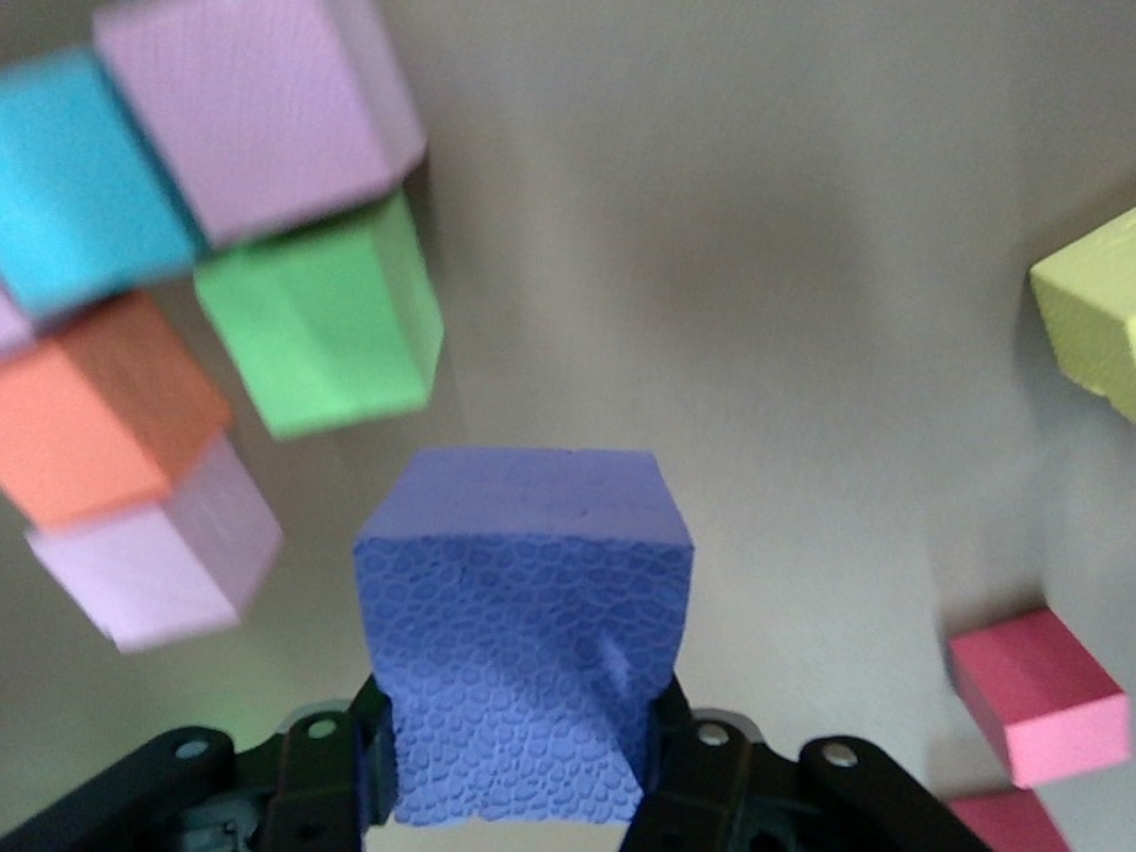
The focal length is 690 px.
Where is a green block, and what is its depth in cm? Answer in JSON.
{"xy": [325, 315], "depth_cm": 22.0}
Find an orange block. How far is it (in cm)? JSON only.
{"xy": [112, 409], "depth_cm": 23.8}
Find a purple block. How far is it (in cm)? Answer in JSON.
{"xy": [164, 572], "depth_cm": 27.3}
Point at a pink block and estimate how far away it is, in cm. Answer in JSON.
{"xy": [1051, 710], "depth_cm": 34.7}
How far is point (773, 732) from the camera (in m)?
0.435
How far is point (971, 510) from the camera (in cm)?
34.9
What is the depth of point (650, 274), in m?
0.279
